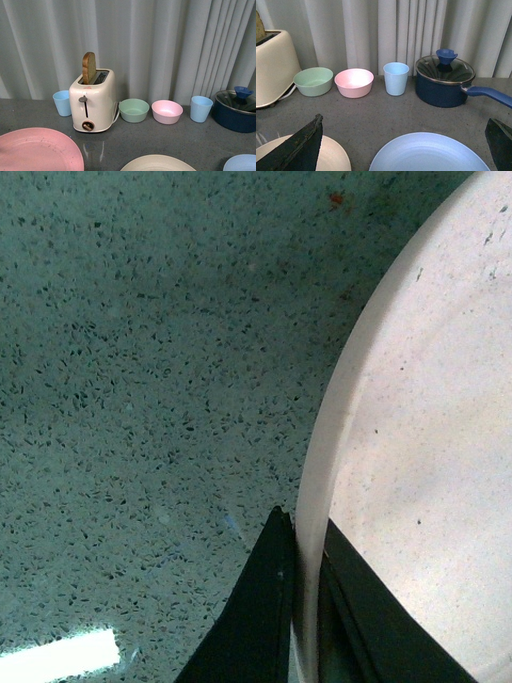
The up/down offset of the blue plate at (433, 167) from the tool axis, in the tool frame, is 0.273 m down.
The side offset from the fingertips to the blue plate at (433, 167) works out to 0.084 m right.
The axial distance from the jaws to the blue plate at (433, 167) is 0.173 m.
